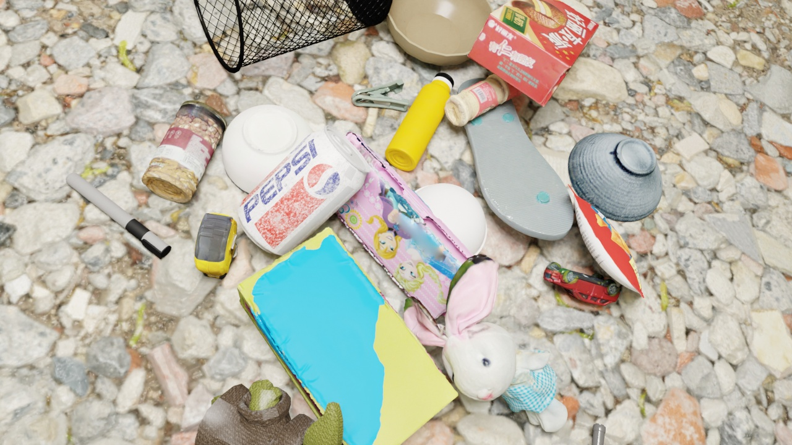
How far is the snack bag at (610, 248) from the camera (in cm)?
66.8
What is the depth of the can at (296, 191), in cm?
60.7
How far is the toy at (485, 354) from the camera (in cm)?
57.4
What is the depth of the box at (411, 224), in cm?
63.9
